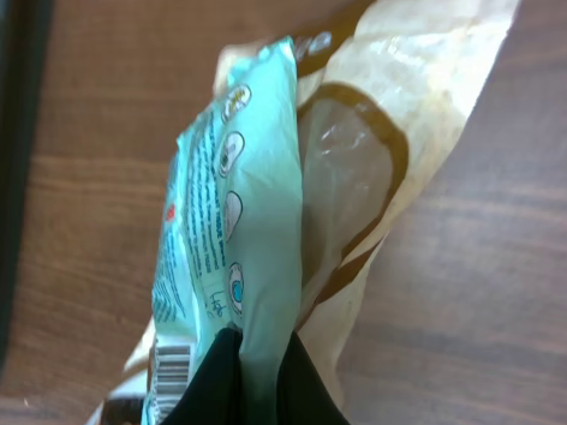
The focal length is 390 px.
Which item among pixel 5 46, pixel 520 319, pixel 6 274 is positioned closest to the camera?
pixel 520 319

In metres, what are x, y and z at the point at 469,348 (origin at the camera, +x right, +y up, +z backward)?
(0.085, -0.063, -0.185)

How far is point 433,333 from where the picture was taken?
7.44 inches

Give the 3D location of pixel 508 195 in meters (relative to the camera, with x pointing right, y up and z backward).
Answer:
(0.104, 0.008, -0.187)

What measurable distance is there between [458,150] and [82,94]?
22.8 centimetres

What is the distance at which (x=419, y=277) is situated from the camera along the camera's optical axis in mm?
192

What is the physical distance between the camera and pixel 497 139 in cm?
19.0

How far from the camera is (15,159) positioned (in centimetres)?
23.6

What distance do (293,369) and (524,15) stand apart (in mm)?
205

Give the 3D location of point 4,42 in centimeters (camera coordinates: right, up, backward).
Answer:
(-16.2, 9.9, -21.4)

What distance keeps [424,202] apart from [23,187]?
0.248m

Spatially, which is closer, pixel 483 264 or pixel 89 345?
pixel 483 264

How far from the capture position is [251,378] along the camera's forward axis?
0.077 metres

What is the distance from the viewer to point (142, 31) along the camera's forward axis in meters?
0.241

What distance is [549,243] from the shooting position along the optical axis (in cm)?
18.2

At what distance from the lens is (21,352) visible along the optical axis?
0.242 m

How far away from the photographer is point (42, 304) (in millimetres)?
241

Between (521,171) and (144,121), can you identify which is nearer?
(521,171)

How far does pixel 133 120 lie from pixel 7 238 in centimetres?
11.1

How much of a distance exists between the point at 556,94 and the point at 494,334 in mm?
113

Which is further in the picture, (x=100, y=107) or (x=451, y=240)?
(x=100, y=107)

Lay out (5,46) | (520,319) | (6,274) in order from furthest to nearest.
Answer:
(6,274)
(5,46)
(520,319)

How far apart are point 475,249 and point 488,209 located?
19 mm
